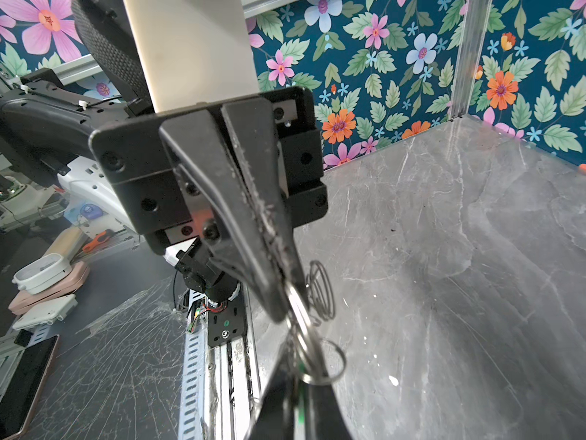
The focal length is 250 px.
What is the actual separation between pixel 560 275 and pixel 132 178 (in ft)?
1.83

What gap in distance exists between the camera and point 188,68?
108 millimetres

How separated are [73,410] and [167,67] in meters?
0.59

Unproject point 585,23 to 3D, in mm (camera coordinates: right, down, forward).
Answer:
(532, -336, 423)

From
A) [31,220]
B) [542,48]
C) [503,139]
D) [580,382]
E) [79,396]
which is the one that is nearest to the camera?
[580,382]

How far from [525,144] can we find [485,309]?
0.44 m

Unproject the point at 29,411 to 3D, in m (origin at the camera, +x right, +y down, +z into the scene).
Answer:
(-0.460, 0.312, 0.453)

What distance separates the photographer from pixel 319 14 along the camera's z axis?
53.6 centimetres

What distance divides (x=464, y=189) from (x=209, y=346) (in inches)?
23.41

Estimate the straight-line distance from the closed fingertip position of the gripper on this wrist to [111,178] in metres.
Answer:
0.10

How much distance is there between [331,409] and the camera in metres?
0.07

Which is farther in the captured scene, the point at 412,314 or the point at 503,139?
the point at 503,139

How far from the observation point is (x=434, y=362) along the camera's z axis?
0.35 metres

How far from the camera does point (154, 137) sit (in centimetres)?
9.9

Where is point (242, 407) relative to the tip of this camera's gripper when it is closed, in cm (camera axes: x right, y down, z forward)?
(-7.6, 21.2, 28.0)

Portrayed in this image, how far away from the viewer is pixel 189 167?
8.1 cm

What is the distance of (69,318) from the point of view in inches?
22.69

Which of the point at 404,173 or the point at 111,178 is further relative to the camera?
the point at 404,173

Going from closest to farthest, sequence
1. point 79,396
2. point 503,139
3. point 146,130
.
point 146,130
point 79,396
point 503,139

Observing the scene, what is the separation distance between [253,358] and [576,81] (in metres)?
0.79

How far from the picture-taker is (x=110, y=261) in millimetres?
677

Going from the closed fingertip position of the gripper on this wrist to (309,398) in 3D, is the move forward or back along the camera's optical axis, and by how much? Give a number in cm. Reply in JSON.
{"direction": "back", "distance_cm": 2.8}

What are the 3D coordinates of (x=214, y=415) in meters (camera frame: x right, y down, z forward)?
(-0.117, 0.271, 0.377)

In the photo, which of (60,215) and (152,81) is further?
(60,215)

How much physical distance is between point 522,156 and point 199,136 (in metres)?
0.73

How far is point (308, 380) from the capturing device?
2.75 inches

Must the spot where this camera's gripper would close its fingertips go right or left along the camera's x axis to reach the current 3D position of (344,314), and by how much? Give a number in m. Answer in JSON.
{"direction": "right", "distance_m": 0.088}
